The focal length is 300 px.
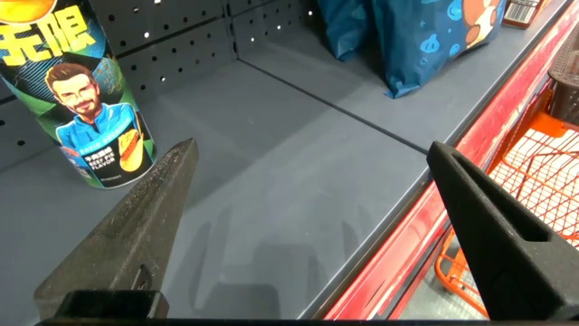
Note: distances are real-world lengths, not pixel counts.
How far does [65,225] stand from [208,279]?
14.0cm

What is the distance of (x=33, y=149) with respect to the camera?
302 mm

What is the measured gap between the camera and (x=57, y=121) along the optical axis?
0.21 meters

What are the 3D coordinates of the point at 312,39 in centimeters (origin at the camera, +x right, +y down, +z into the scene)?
(3.6, -19.2, 44.4)

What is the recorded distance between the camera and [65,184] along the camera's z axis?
0.27m

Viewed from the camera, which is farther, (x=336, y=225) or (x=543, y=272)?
(x=336, y=225)

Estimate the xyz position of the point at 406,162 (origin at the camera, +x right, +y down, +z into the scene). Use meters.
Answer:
(0.105, -0.004, 0.262)

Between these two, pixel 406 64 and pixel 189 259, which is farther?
pixel 406 64

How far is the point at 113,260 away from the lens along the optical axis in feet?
0.23

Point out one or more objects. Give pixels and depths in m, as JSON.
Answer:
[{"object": "blue chips bag", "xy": [425, 37], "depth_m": 0.295}]

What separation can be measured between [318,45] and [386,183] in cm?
26.5

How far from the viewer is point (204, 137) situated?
30.3 cm

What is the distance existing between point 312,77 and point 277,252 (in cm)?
23.6

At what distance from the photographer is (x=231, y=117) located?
323mm

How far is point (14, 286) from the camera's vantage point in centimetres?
21.1

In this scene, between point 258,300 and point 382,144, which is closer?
point 258,300

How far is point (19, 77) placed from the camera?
0.623ft

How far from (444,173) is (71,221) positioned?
0.917ft
